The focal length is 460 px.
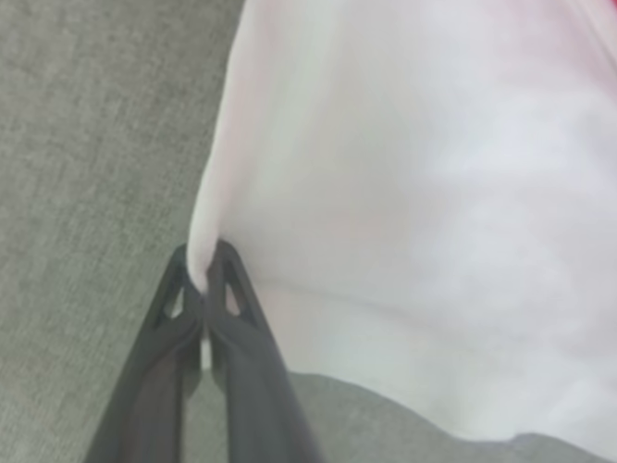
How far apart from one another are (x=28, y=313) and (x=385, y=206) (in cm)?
9.7

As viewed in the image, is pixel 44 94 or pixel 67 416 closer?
pixel 44 94

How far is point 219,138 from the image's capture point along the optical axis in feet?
0.323

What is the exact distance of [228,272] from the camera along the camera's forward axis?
9.4cm

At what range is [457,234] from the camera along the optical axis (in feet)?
0.354

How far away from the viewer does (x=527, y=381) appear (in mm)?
120

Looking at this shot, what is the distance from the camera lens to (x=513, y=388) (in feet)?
0.396

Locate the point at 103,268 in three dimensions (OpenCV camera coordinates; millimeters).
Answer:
(-52, 9, 109)

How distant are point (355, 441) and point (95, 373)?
0.073m

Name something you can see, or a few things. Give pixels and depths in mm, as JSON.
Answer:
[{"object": "white sleeve", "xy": [472, 228], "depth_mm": 108}]

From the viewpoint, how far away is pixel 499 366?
11.9 cm

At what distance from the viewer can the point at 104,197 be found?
0.103 m

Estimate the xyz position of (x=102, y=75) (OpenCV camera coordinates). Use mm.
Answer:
(-46, -35, 96)

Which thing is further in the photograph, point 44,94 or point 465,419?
point 465,419

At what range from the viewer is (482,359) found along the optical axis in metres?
0.118

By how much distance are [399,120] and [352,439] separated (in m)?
0.083

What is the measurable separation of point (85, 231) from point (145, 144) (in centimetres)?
2.8
